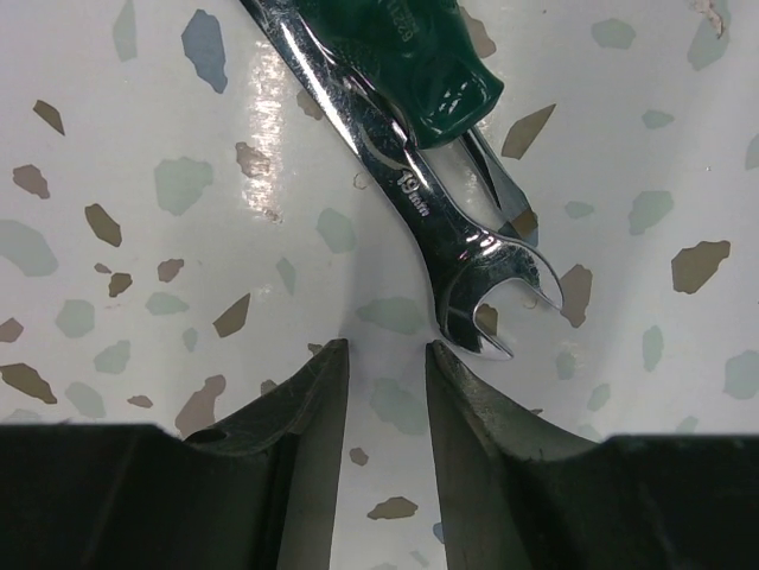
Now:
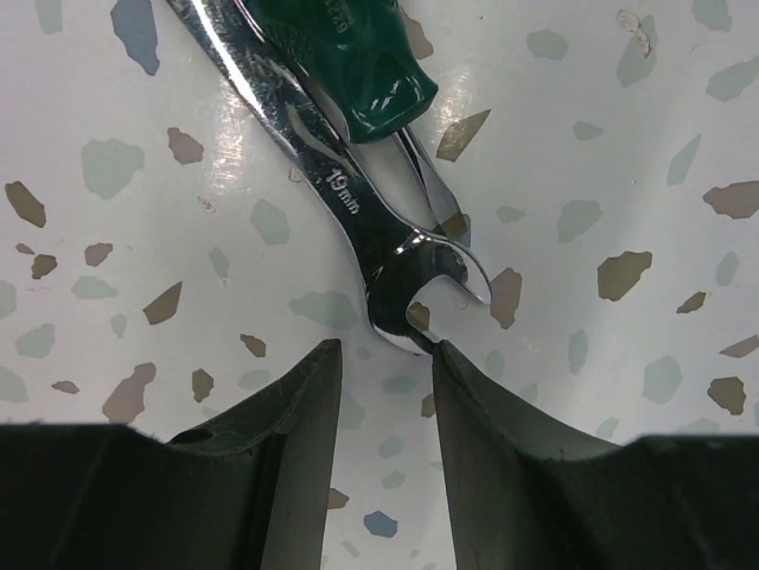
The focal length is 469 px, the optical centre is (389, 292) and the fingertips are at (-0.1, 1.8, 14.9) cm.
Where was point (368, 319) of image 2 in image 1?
[436, 323]
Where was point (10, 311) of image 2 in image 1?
[88, 329]
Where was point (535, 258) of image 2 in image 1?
[605, 253]
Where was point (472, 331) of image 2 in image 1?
[541, 332]
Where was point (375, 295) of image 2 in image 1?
[442, 298]
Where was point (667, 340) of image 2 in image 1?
[748, 332]
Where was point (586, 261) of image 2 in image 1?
[659, 254]
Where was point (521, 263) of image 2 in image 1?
[591, 258]
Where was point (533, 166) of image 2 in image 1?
[601, 159]
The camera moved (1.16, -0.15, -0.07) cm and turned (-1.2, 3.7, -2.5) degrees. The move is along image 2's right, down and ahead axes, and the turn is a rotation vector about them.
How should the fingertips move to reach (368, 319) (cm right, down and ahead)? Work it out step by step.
Same point in image 1: (436, 323)
Lens distortion: small
Without the rotation = (436, 323) rotated by (1.2, -3.7, 2.5) degrees = (404, 314)
Shift in x = 404 - 368 = 36 px
Pixels from centre = 404 - 389 = 15 px
Depth = (focal length * move right - pixels from centre * move ahead) / shift = (469 * 1.16 - 15 * (-0.07)) / 36 = (544.04 - (-1.05)) / 36 = 545.09 / 36 = 15.1 cm
Right of the camera = (x - centre x) * depth / focal length = (368 - 389) * 15.1 / 469 = -0.7 cm
Down from the camera = (y - centre y) * depth / focal length = (319 - 292) * 15.1 / 469 = 0.9 cm
From the fingertips = (right, down, depth) - fingertips = (-0.7, 0.9, 15.1) - (-0.1, 1.8, 14.9) = (-0.6, -0.9, 0.2) cm
Between the fingers? maybe
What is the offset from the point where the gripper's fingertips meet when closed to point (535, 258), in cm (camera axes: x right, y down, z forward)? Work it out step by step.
Same point in image 1: (605, 253)
Lens distortion: small
Without the rotation = (605, 253) rotated by (1.2, -3.7, 2.5) degrees = (571, 253)
Shift in x = 571 - 535 = 36 px
Pixels from centre = 571 - 389 = 182 px
Depth = (focal length * move right - pixels from centre * move ahead) / shift = (469 * 1.16 - 182 * (-0.07)) / 36 = (544.04 - (-12.74)) / 36 = 556.78 / 36 = 15.5 cm
Right of the camera = (x - centre x) * depth / focal length = (535 - 389) * 15.5 / 469 = 4.8 cm
Down from the camera = (y - centre y) * depth / focal length = (258 - 292) * 15.5 / 469 = -1.1 cm
From the fingertips = (right, down, depth) - fingertips = (4.8, -1.1, 15.5) - (-0.1, 1.8, 14.9) = (4.9, -2.9, 0.6) cm
Between the fingers? no
